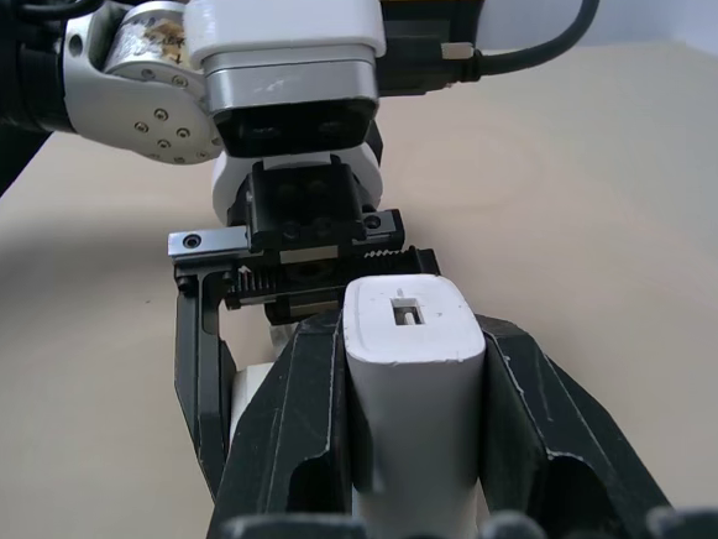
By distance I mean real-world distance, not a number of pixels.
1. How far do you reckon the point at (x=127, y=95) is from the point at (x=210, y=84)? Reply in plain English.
I'd say 110 mm.
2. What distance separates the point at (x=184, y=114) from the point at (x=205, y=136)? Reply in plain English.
Best guess: 13 mm.
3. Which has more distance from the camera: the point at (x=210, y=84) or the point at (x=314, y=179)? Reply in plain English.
It's the point at (x=314, y=179).
